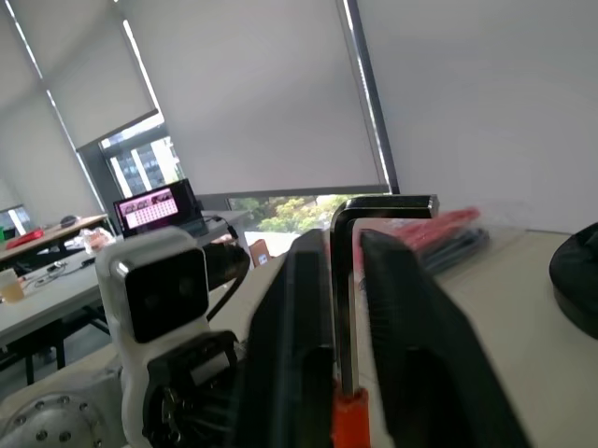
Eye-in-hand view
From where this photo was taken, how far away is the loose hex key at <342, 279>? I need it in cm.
The loose hex key at <342, 279> sits about 9.5 cm away.
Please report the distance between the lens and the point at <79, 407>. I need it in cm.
20.9 cm.
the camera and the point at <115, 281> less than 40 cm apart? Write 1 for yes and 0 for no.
1
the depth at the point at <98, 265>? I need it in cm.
16.6 cm.
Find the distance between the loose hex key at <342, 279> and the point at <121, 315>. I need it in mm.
roughly 120 mm
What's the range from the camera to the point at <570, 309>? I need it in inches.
The depth is 14.8 in.
